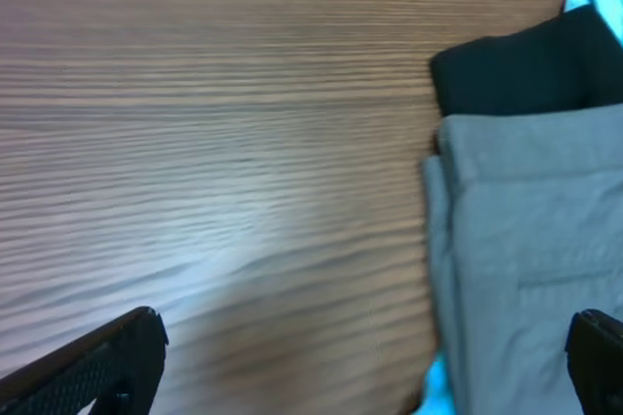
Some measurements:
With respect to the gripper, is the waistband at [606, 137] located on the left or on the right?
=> Measured against the claw, the waistband at [606, 137] lies right.
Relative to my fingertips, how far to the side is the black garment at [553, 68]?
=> The off-center distance of the black garment at [553, 68] from the gripper centerline is 13.1cm to the right.
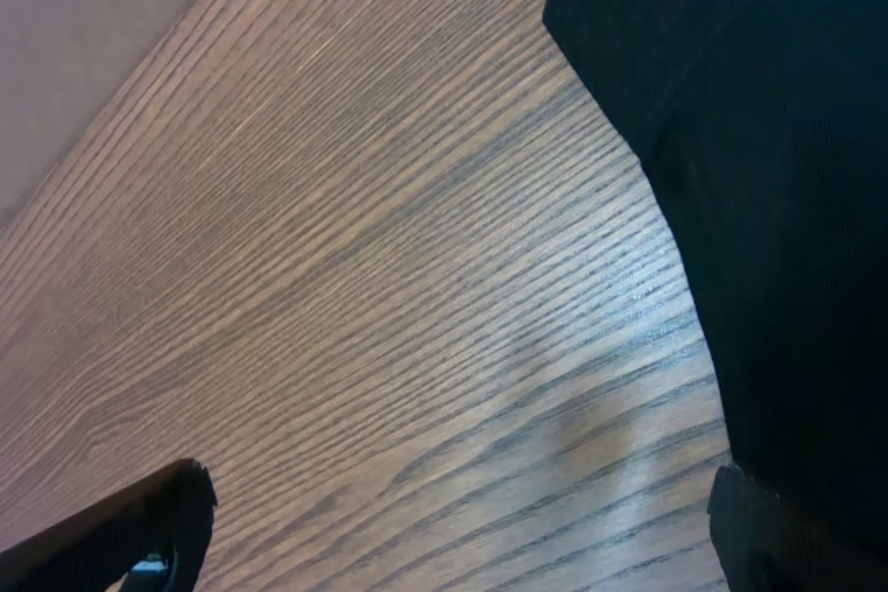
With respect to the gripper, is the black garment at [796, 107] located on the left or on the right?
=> Measured against the claw, the black garment at [796, 107] lies right.
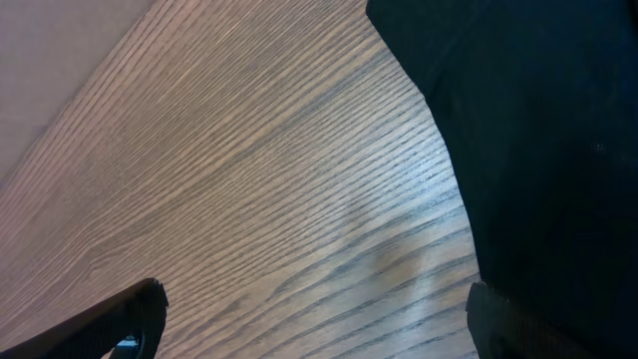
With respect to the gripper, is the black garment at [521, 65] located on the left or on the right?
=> Measured against the claw, the black garment at [521, 65] lies right.
